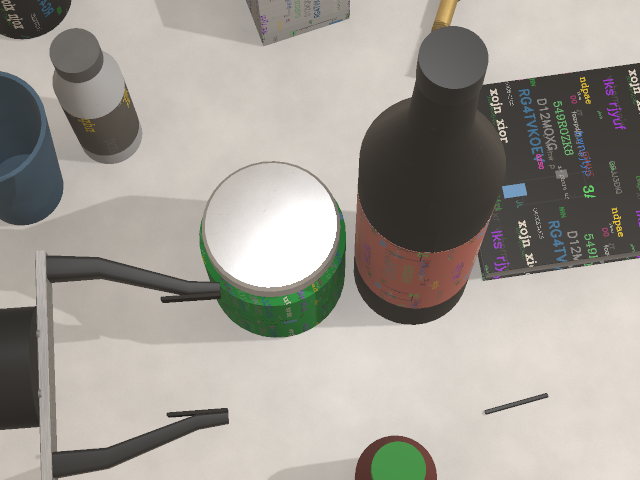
Does the jar located at (x=274, y=248) measure wider than 6.9 centimeters across?
A. No
B. Yes
B. Yes
Identify whichever of the bottle located at (x=428, y=185) and the jar located at (x=274, y=248) lies farther from the camera.
A. the jar
B. the bottle
A. the jar
Report the depth value at the driver bit located at (x=516, y=403).
A. 118.9 centimeters
B. 76.2 centimeters
B. 76.2 centimeters
